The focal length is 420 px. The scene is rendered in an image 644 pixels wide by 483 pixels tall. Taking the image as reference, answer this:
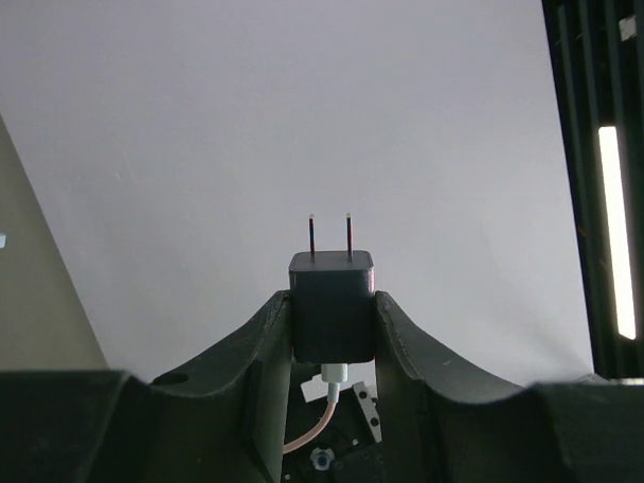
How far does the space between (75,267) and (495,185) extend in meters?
0.78

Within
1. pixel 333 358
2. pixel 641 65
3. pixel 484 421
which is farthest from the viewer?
pixel 641 65

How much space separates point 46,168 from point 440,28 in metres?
0.71

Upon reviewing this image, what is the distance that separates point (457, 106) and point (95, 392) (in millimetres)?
803

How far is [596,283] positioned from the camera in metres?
2.45

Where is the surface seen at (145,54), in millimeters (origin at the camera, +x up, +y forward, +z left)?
(304, 677, 287)

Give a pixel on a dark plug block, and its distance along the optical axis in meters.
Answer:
(333,304), 0.133 meters

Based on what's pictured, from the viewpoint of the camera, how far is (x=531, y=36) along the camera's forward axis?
74.1 centimetres

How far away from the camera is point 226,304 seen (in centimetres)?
76.7

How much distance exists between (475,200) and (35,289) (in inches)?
29.03

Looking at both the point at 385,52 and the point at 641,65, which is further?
the point at 641,65

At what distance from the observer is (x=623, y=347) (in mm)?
2294

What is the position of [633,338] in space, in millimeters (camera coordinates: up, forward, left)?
(-530, 2196, -1704)

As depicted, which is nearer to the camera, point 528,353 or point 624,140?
point 528,353

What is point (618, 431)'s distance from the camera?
30 mm

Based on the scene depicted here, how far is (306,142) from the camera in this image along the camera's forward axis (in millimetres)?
731

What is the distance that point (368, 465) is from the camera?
255mm

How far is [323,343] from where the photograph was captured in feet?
0.45
